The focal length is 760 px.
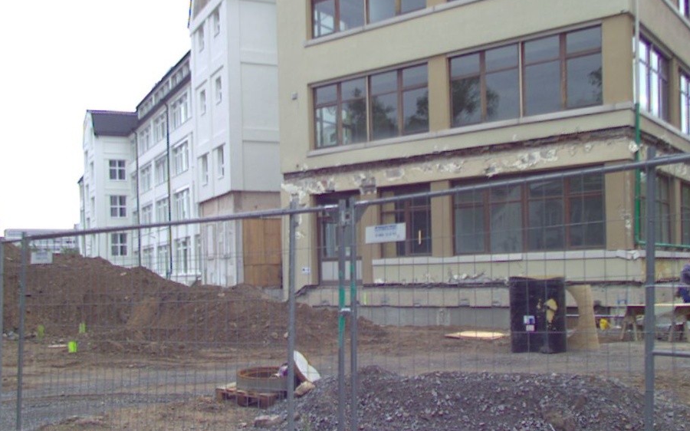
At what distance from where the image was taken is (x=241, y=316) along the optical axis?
18228 mm

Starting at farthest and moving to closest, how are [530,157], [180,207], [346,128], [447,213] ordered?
[180,207] > [346,128] > [447,213] > [530,157]

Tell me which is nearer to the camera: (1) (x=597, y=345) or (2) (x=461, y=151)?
(1) (x=597, y=345)

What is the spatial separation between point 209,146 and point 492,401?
39.2 metres

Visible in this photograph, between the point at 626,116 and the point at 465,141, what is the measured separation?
505 centimetres

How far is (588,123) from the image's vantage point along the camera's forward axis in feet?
78.7

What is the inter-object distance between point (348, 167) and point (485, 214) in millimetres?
5705

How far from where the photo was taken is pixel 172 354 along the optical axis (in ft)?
52.6

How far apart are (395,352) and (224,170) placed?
1123 inches

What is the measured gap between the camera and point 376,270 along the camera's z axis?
28000 millimetres

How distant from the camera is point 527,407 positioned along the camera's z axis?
699 cm

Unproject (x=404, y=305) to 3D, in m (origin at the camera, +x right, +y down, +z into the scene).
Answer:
(2.08, 3.13, 27.29)

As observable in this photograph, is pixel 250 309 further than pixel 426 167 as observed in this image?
No

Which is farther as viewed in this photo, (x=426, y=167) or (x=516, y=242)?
(x=516, y=242)

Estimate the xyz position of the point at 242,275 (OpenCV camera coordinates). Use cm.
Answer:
(-565, 322, 4174)

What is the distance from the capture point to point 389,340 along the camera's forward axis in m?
18.4

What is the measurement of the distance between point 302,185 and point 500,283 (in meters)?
8.92

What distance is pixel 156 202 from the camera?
72.1 metres

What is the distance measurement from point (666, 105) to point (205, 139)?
26.3m

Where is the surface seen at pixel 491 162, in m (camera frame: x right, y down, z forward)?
(4.73, -1.65, 25.73)

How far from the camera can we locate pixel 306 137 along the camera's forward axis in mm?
30152

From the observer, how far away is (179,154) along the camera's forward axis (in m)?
65.5

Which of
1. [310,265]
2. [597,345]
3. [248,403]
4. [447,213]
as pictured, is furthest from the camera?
[310,265]
